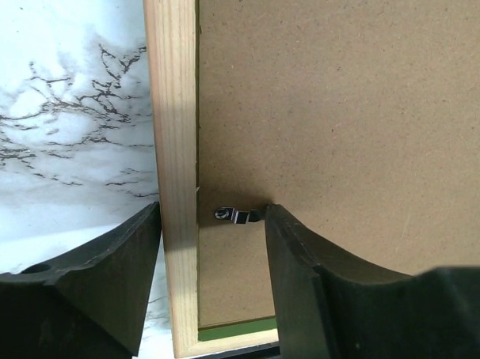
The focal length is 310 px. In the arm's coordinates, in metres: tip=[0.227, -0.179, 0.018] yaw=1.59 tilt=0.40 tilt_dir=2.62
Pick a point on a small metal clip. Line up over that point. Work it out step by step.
Small metal clip: at (239, 217)
Spot straight below the gripper: (212, 202)
Offset right in the picture ≈ 0.014 m
Offset up in the picture ≈ -0.011 m
Picture right, in the arm's axes = (cos(yaw), sin(yaw)) = (cos(1.59), sin(1.59)) = (-0.019, 1.000)
Picture up, in the arm's axes = (-sin(yaw), cos(yaw)) = (-1.000, -0.019)
Move = offset right * picture right + offset up * picture up = 0.014 * (-0.019, 1.000) + (-0.011) * (-1.000, -0.019) = (0.011, 0.014) m
Target = tip + move = (0.227, -0.179) + (0.011, 0.014) = (0.238, -0.165) m
Distance to move = sqrt(0.011^2 + 0.014^2) = 0.018 m
Already lined up (within 0.02 m)? 0.018 < 0.02, so yes
